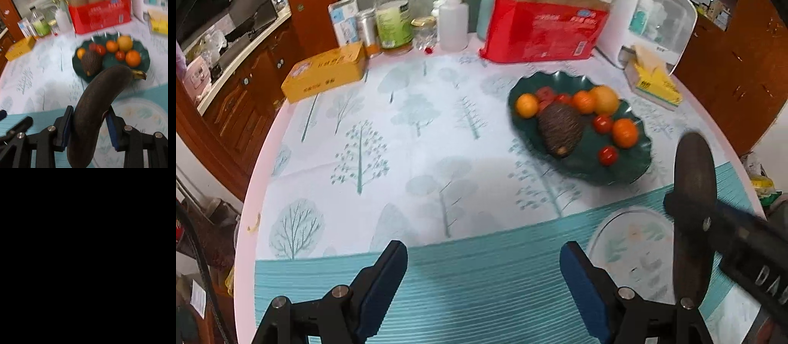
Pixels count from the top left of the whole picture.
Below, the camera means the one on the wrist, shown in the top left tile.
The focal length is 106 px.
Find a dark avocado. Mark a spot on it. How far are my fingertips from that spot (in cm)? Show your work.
Where the fingertips would meet: at (90, 109), depth ~ 12.9 cm
Dark avocado: at (91, 62), depth ~ 26.7 cm
Ahead = object depth - fingertip depth = 26.7 - 12.9 = 13.8 cm
Right of the fingertips ~ 0.5 cm
Down from the fingertips ~ -8.2 cm
Distance = sqrt(ahead**2 + right**2 + down**2) = sqrt(13.8**2 + 0.5**2 + (-8.2)**2) = 16.1 cm
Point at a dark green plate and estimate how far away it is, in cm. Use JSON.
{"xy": [145, 63], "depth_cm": 27.2}
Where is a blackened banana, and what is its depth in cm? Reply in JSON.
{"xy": [97, 100], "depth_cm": 10.2}
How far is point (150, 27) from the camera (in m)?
0.373
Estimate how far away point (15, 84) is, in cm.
36.1
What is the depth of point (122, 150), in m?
0.066
